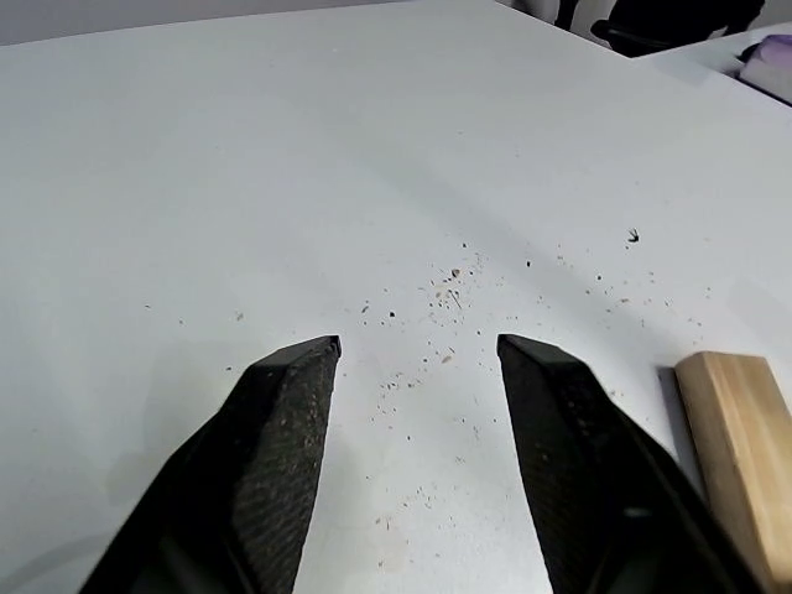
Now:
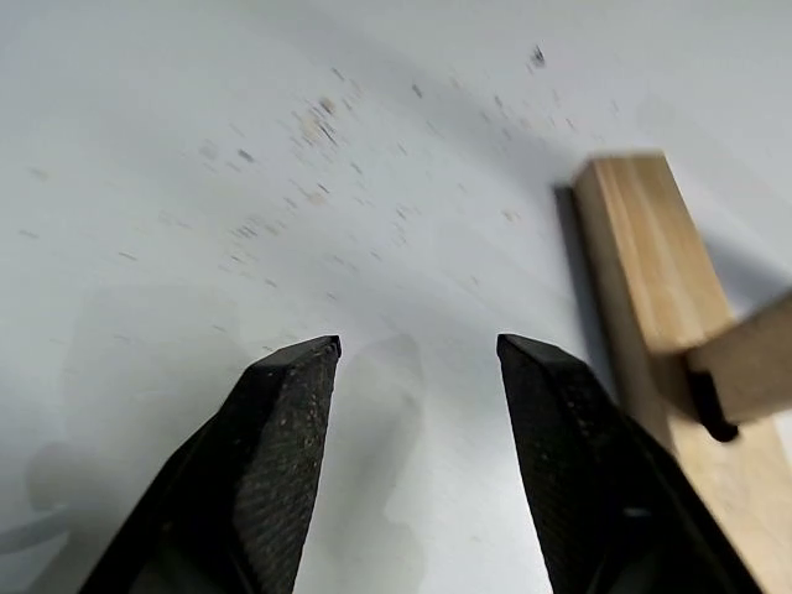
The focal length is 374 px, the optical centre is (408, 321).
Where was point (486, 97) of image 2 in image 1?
[592, 276]
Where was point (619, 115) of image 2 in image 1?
[717, 302]
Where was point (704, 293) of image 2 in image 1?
out of view
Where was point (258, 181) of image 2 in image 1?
[401, 340]
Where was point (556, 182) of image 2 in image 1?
[661, 366]
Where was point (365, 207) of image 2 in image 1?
[488, 373]
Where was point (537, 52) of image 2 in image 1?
[636, 236]
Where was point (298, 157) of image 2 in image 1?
[434, 321]
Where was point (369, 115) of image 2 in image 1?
[491, 287]
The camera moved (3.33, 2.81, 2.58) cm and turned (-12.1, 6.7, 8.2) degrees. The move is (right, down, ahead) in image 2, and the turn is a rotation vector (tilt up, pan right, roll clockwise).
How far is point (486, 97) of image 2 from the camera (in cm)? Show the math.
Match in image 1: (592, 276)
Lens distortion: small
Without the rotation = (592, 276) rotated by (12.1, -6.7, -8.2) degrees = (535, 174)
Parallax in y = 174 − 97 = 77 px
Pixels from centre = 174 − 321 = -147 px
Depth = (focal length × move down − pixels from centre × move ahead) / parallax = (374 × 2.81 − (-147) × 2.58) / 77 = (1050.94 − (-379.26)) / 77 = 1430.2 / 77 = 18.6 cm
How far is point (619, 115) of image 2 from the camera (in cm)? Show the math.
Match in image 1: (717, 302)
Lens distortion: small
Without the rotation = (717, 302) rotated by (12.1, -6.7, -8.2) degrees = (650, 186)
Parallax in y = 186 − 115 = 71 px
Pixels from centre = 186 − 321 = -135 px
Depth = (focal length × move down − pixels from centre × move ahead) / parallax = (374 × 2.81 − (-135) × 2.58) / 71 = (1050.94 − (-348.3)) / 71 = 1399.24 / 71 = 19.7 cm
